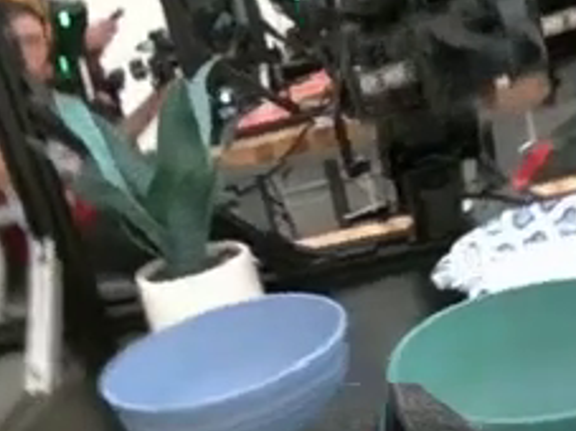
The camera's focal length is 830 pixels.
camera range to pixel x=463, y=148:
0.754 m
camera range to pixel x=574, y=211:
0.672 m
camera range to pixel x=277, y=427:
0.434 m
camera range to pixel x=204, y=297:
0.662 m
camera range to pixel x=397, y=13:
0.577 m
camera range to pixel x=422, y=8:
0.566 m
